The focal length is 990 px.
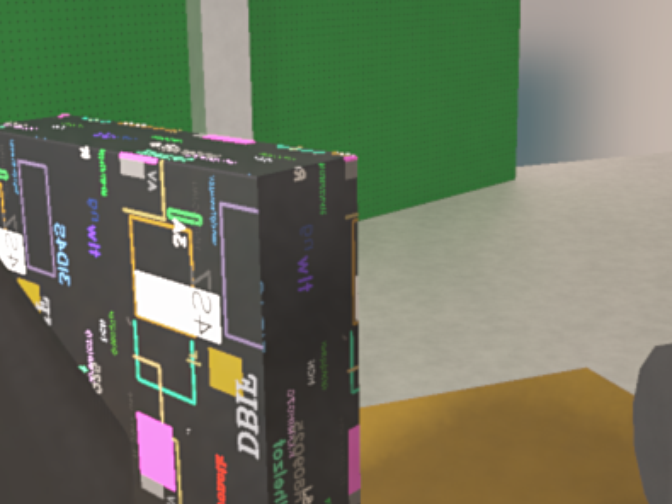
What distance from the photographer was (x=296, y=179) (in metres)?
0.337

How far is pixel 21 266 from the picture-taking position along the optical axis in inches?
17.33

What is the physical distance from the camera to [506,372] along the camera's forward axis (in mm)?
2868

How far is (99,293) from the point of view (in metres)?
0.401

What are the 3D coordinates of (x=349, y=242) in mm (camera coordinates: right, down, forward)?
(5, -4, 364)

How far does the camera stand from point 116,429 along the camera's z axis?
0.239m

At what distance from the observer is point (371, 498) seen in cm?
67.6

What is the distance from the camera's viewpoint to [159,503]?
40.4 centimetres

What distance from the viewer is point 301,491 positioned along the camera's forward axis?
1.209 feet

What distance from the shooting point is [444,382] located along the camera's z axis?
9.190 ft

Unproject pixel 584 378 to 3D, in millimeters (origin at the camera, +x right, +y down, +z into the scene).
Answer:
(214, 109, 866)
